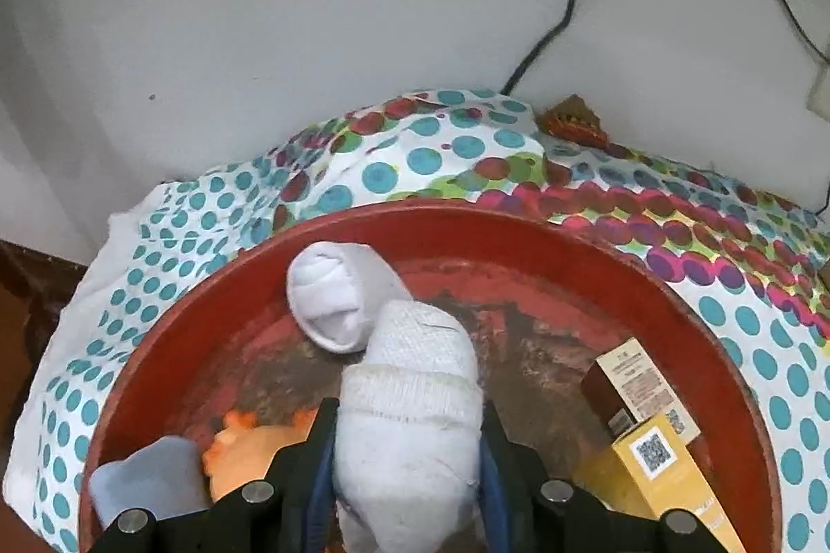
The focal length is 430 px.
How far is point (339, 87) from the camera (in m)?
0.396
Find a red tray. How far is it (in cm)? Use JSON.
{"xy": [542, 299], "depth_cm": 24.6}
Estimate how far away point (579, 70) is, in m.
0.317
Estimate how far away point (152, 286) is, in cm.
44.3
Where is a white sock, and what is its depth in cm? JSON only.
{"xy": [411, 405], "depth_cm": 10.1}
